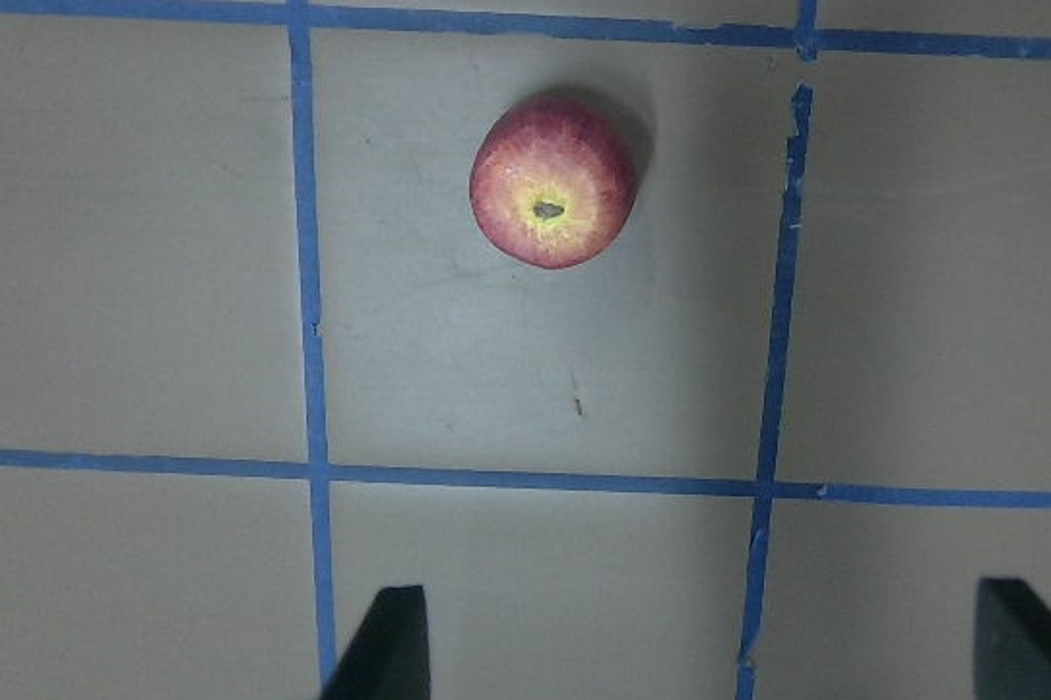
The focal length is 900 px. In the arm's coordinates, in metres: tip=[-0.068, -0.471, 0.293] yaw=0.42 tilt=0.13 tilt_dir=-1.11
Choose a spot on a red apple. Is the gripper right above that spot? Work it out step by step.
Red apple: at (553, 179)
Spot straight below the gripper: (650, 249)
Gap right in the picture: about -0.042 m
Gap up in the picture: about 0.046 m
Picture right, in the arm's axes = (cos(yaw), sin(yaw)) = (cos(0.42), sin(0.42)) = (0.913, 0.408)
Picture up, in the arm's axes = (-sin(yaw), cos(yaw)) = (-0.408, 0.913)
Move = gap right * picture right + gap up * picture up = -0.042 * (0.913, 0.408) + 0.046 * (-0.408, 0.913) = (-0.057, 0.025) m
New position = tip + move = (-0.068, -0.471) + (-0.057, 0.025) = (-0.125, -0.446) m
Distance to move = sqrt((-0.057)^2 + 0.025^2) = 0.062 m
Lined up (within 0.02 m)? 0.062 >= 0.02, so no
